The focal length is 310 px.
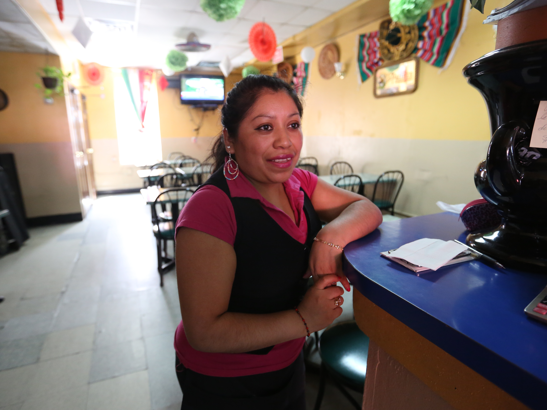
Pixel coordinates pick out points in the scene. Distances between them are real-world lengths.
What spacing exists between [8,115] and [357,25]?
5.66m

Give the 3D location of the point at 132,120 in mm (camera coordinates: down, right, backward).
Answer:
(-2191, -3664, -7840)

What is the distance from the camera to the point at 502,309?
466 millimetres

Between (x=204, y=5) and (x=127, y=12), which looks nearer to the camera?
(x=204, y=5)

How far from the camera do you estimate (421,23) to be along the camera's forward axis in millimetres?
3966

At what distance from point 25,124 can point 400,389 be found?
6.20 m

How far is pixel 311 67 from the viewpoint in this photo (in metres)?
6.35

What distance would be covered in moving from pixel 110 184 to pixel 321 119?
18.2 feet

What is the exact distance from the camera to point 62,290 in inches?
117

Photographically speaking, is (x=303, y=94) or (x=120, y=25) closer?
(x=303, y=94)

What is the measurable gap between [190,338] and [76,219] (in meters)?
5.73

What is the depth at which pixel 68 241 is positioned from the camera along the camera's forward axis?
437 centimetres

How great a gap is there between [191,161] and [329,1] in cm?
450

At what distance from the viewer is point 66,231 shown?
4.85 metres

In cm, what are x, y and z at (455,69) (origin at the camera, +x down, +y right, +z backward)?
(-157, 211, -372)

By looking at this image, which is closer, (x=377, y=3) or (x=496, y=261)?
(x=496, y=261)

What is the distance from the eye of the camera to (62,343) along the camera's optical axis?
221 centimetres

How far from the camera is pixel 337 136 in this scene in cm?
577

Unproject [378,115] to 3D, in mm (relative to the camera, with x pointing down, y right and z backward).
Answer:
(-1369, 1596, -4824)

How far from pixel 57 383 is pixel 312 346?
65.0 inches

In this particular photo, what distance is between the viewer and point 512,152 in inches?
22.5

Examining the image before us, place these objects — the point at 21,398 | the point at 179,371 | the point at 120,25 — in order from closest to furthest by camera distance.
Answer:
1. the point at 179,371
2. the point at 21,398
3. the point at 120,25

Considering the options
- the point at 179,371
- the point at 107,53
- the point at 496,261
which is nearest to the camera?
the point at 496,261
